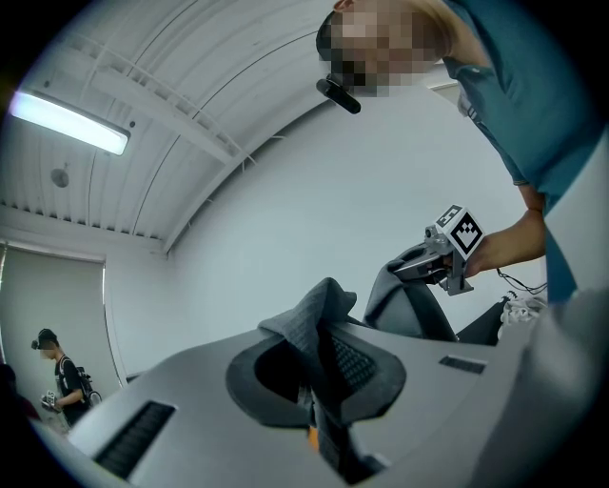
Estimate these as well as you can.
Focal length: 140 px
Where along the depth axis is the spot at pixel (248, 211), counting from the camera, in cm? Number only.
123.3
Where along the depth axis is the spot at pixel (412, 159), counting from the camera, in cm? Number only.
74.8
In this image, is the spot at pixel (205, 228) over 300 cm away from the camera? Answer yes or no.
no
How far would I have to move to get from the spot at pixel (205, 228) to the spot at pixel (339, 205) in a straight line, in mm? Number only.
1522
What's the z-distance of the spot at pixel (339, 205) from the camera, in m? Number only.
0.922
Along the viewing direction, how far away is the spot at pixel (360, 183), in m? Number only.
0.880
